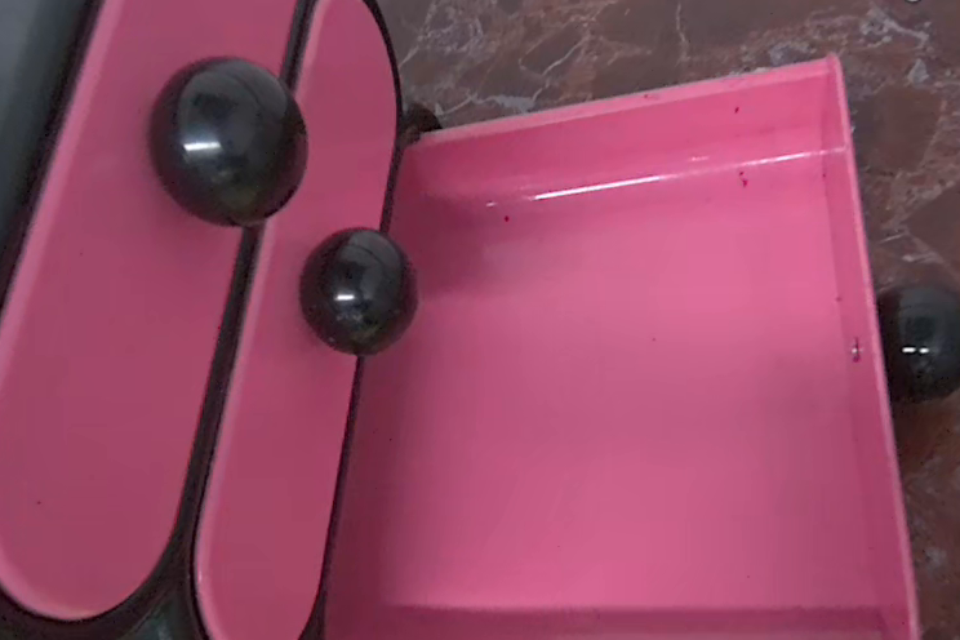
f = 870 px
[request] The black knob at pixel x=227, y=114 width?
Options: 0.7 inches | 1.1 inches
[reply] 1.1 inches
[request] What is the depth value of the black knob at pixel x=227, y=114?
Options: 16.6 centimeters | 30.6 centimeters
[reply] 16.6 centimeters
